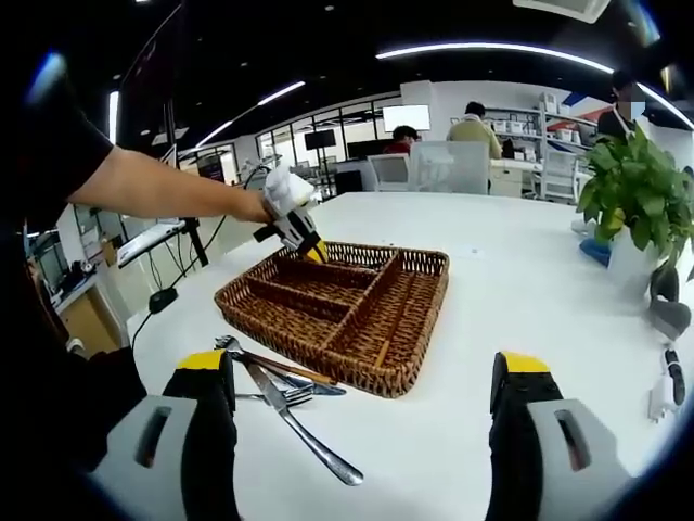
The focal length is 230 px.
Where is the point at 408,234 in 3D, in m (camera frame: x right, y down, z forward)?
(0.134, -0.049, 0.614)

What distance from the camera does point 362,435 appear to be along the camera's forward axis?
171 mm

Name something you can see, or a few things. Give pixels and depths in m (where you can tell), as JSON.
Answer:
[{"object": "tray", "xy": [325, 358], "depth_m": 0.232}, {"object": "potted plant", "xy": [640, 195]}]

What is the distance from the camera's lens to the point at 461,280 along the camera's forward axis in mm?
419

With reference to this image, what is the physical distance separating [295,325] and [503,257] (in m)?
0.473

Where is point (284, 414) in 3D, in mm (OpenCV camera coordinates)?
(-82, 179, 197)

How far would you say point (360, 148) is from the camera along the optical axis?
188.56 inches

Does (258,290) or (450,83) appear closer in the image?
(258,290)

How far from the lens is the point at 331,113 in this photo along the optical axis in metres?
5.218

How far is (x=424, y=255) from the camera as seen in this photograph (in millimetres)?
406

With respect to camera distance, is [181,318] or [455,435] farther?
[181,318]

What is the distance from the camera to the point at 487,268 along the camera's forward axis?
445 mm

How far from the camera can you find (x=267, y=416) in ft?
0.632

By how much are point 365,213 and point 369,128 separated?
5.315 m

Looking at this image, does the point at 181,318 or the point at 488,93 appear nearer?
the point at 181,318

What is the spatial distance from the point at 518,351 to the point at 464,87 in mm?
5651

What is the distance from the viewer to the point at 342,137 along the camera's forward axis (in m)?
5.368

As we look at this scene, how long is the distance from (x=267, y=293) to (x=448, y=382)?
331mm
